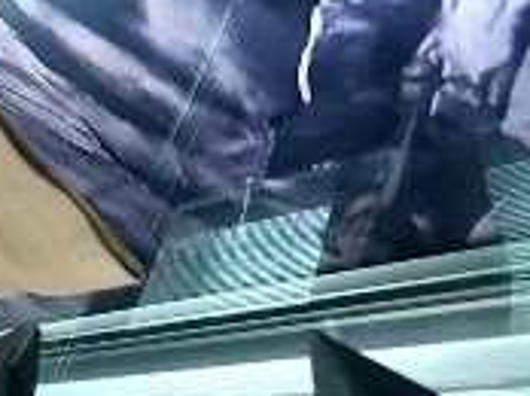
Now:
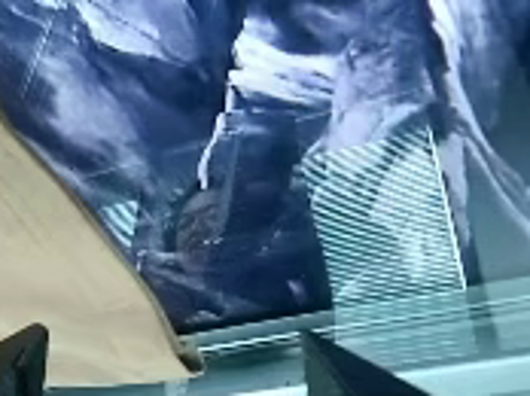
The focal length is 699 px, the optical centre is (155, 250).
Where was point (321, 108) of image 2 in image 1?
out of view
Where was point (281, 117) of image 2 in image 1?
[384, 7]
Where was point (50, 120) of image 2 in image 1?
[141, 28]
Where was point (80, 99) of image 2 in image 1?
[169, 2]
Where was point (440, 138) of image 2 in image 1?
out of view
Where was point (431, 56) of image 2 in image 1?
out of view
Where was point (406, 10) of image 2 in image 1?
out of view
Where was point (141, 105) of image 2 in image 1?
[231, 4]
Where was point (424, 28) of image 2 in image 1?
out of view
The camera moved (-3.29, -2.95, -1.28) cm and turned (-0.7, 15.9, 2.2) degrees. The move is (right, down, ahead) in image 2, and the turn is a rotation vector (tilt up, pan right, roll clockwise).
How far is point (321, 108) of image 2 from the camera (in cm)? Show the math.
Match in image 1: out of view, so can't triangulate
Depth ≈ 20.8 cm
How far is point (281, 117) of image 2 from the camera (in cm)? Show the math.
Match in image 1: (384, 7)
Lens distortion: small
With the camera's turn undone = (384, 7) rotated by (0.7, -15.9, -2.2) degrees = (174, 5)
Disparity in y = 5 - 117 = -112 px
Pixels from centre = 5 - 250 = -245 px
Depth = (focal length * move down - pixels from centre * move ahead) / disparity = (699 * (-2.95) - (-245) * (-1.28)) / (-112) = (-2062.05 - 313.6) / (-112) = -2375.65 / (-112) = 21.2 cm
